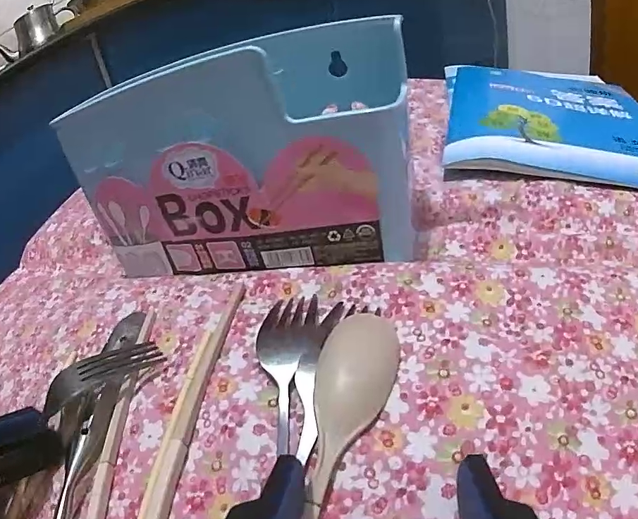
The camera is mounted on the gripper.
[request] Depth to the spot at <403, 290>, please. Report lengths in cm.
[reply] 18.3 cm.
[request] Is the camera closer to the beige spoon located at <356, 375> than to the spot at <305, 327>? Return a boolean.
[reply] True
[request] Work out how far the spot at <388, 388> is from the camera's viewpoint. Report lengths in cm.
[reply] The camera is 14.5 cm from the spot at <388, 388>.
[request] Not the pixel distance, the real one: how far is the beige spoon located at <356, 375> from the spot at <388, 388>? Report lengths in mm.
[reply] 12 mm
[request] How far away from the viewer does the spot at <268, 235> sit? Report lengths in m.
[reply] I'd say 0.211 m.
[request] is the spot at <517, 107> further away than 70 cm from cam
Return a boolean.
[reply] False
